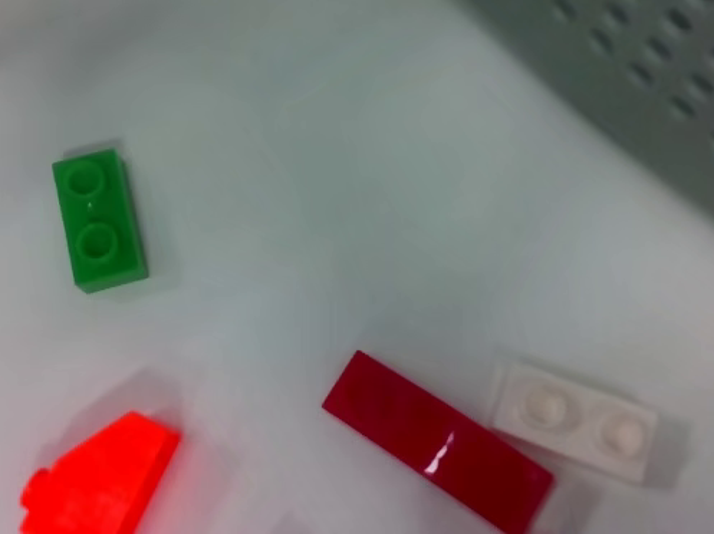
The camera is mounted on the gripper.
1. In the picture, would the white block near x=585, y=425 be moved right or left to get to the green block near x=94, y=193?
left
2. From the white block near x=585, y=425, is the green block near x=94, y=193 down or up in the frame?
up
